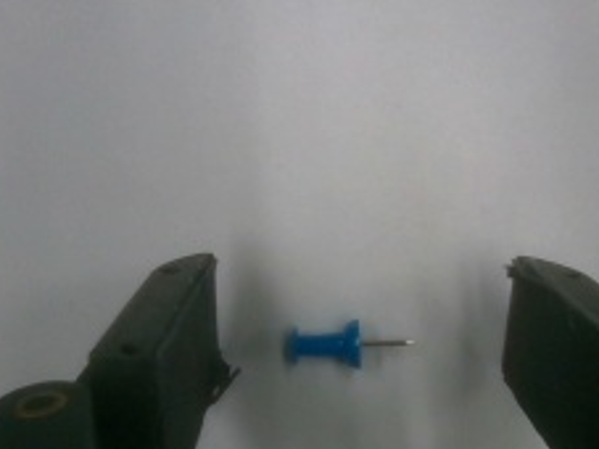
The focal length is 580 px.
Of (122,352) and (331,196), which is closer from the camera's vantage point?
(122,352)

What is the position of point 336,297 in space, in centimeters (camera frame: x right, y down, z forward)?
(0.7, 1.4, 11.2)

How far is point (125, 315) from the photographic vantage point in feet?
0.242

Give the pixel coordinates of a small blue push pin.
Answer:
[328,344]

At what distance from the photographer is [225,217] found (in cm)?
11.5

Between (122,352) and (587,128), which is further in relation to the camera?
(587,128)

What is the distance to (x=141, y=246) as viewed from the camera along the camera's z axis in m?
0.115

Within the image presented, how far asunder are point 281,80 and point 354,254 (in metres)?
0.038

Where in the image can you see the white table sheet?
(386,99)

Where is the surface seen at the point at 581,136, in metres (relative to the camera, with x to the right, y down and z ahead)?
(0.056, -0.018, 0.114)

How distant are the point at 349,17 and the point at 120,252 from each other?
0.218 feet

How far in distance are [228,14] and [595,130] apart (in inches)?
3.06

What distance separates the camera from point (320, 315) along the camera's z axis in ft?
0.366

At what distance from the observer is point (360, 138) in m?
0.116

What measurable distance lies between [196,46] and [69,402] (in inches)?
3.19

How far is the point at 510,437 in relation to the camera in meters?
0.107

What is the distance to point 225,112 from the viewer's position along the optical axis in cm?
11.8

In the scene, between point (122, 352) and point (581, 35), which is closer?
point (122, 352)

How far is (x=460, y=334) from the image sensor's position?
11.0 centimetres
